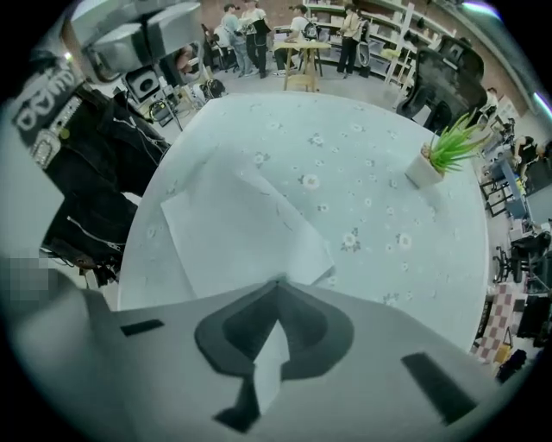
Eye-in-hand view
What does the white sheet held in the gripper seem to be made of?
Paper or thin cloth
Range to the spot located at <237, 229> in centimetres? Number only.
15.4
depth from camera for point <331, 262>
Measure in centimetres. Number only.
13.1
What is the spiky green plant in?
A small white pot
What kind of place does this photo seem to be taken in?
It looks like a busy indoor workshop or lab with people, shelves and chairs in the background.
